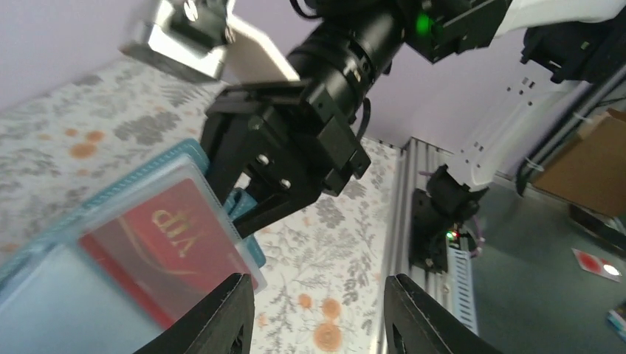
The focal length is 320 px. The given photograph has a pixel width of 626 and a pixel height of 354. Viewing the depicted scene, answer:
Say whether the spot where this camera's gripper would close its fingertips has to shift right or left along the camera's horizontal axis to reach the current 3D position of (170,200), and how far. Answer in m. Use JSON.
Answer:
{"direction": "left", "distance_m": 0.069}

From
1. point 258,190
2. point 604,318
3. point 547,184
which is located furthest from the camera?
point 547,184

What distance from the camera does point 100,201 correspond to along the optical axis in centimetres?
13.7

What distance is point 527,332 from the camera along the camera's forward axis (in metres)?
0.515

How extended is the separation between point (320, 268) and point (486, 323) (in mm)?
281

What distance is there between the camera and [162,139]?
607 millimetres

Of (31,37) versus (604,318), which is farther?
(604,318)

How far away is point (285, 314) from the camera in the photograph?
434mm

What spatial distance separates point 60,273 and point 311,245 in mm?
419

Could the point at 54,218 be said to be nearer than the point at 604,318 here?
Yes

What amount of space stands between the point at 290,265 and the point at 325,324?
0.099m

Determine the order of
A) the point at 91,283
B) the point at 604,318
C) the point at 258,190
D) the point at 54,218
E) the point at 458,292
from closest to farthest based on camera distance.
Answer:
the point at 91,283
the point at 258,190
the point at 54,218
the point at 458,292
the point at 604,318

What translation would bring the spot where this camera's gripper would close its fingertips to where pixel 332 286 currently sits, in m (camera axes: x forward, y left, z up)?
(0.389, -0.026, -0.133)

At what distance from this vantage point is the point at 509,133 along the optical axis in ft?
1.431

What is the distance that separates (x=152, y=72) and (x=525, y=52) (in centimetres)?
75.0

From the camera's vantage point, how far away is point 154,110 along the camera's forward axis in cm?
65.9

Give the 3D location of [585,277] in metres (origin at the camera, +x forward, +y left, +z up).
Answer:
(0.649, -0.557, -0.209)

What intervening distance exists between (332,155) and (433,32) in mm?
114

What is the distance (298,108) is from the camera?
6.17 inches

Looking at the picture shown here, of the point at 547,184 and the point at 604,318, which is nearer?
the point at 604,318

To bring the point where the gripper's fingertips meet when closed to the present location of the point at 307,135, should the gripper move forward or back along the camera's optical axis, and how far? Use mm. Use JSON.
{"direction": "forward", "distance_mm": 68}

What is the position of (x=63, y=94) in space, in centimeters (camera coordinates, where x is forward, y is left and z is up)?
(62.0, 49.1, 16.0)

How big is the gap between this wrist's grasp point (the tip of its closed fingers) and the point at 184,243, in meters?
0.091

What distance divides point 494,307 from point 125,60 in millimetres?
939

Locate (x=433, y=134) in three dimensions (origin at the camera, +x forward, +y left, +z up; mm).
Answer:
(842, -315, 110)

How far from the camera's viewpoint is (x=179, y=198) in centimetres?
15.1

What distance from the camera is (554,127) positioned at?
74.0 cm
